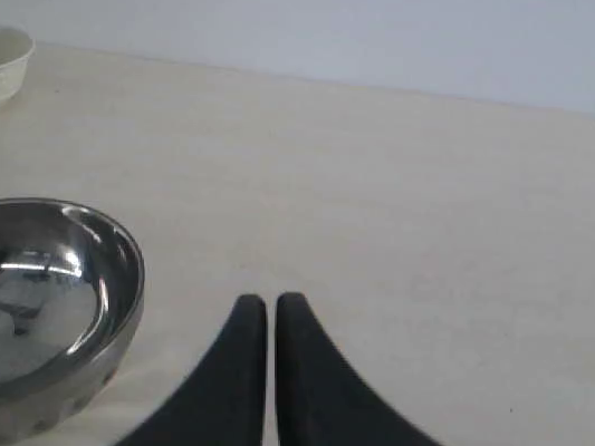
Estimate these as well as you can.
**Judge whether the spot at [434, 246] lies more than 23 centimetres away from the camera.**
yes

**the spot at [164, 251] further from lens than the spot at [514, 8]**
no

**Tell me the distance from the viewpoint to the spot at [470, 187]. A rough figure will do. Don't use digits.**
fifty-three centimetres

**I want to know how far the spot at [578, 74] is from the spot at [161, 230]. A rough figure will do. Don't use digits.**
fifty-three centimetres

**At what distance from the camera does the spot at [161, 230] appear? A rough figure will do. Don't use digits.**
forty-one centimetres

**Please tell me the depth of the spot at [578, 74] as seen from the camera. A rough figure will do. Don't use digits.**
sixty-six centimetres

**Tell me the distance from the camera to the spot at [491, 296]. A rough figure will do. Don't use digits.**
forty-one centimetres

